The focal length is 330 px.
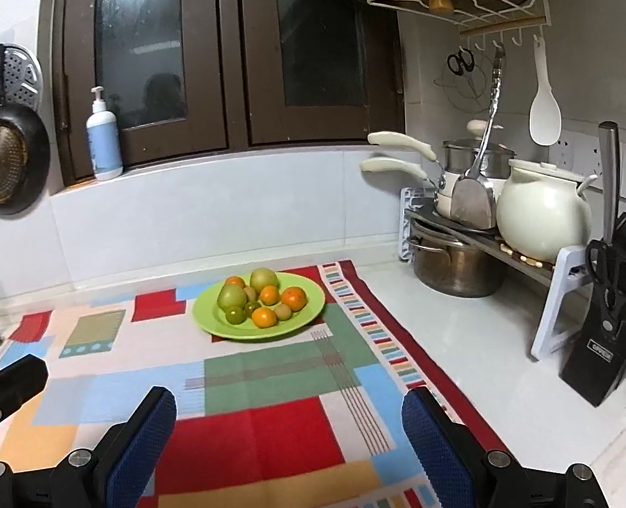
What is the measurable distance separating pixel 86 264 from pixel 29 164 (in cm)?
24.2

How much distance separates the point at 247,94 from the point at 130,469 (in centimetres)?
67.9

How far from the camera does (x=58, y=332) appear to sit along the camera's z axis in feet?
1.575

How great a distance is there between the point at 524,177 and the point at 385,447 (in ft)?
1.242

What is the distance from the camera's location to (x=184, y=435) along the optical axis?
296mm

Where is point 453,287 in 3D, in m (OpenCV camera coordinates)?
(0.260, 0.055, 0.570)

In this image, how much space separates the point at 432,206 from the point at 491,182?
18.8 centimetres

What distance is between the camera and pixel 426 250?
1.795 feet

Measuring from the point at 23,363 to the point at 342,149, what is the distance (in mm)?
647

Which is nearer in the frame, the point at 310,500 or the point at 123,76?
the point at 310,500

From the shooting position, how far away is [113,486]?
5.4cm

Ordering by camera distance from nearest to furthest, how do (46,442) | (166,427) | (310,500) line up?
(166,427)
(310,500)
(46,442)

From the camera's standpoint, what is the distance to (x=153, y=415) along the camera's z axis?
8.5cm

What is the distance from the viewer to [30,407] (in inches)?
11.68

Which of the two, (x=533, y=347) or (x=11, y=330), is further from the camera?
(x=11, y=330)

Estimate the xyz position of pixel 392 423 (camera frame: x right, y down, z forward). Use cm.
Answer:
(8.8, 17.8, 31.3)

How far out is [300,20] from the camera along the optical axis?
0.588 m

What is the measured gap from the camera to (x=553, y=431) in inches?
10.47

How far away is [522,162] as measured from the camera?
389 mm

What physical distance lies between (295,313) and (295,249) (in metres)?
0.189

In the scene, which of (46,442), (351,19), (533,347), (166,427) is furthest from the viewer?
(351,19)

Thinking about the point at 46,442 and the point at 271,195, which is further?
the point at 271,195

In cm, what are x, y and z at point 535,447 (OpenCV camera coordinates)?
(24.9, 19.6, 25.1)
